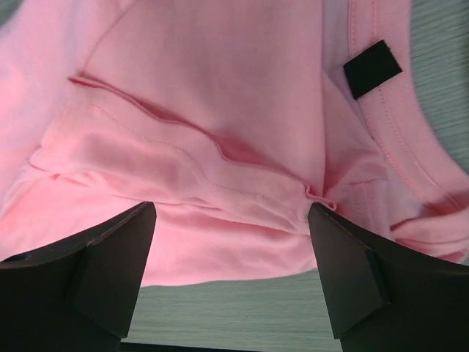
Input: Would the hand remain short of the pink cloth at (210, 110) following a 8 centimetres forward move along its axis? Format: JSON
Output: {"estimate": false}
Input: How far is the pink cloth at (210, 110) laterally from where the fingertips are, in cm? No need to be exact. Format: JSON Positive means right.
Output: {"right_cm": -1}
